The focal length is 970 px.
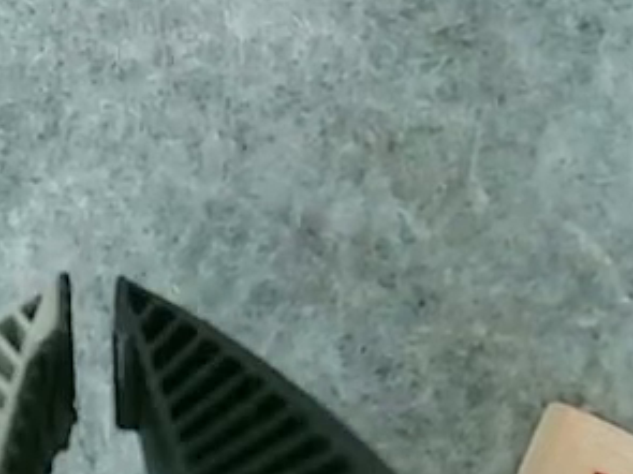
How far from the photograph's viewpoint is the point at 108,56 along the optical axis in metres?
0.176

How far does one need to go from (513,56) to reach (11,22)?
3.87 inches

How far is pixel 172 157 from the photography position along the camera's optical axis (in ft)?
0.588

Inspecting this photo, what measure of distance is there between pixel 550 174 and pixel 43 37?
10.2 cm

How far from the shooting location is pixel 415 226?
0.193 meters

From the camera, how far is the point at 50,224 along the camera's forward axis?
17.2 cm

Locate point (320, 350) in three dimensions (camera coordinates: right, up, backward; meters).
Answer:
(0.001, -0.021, -0.187)

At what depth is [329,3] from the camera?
0.623ft

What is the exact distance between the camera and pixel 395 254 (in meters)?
0.191

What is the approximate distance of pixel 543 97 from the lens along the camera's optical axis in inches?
7.93

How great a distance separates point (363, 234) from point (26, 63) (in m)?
0.071

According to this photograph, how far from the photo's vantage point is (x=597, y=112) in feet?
0.671

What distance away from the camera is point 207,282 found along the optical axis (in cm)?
18.0

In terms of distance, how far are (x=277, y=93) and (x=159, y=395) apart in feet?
0.294

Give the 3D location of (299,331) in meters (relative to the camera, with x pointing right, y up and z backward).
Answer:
(-0.003, -0.018, -0.185)

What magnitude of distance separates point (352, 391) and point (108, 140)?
0.066 metres

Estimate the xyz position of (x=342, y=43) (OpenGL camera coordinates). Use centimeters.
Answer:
(0.5, 3.7, -19.0)

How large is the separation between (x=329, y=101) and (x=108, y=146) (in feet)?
0.143
